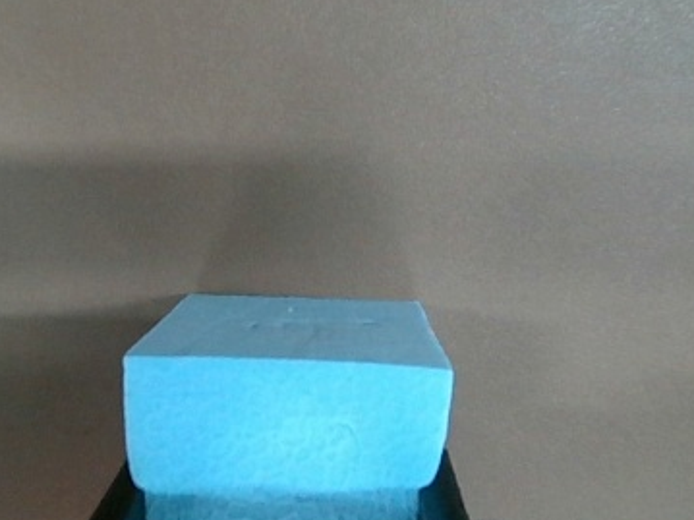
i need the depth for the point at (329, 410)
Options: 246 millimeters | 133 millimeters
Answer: 133 millimeters
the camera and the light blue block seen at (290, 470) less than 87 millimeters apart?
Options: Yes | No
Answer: No
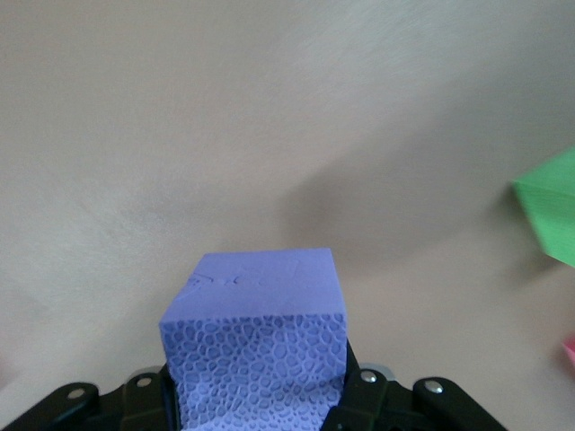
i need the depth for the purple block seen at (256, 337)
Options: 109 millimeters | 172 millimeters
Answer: 109 millimeters
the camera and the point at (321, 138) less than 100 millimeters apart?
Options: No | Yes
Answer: No
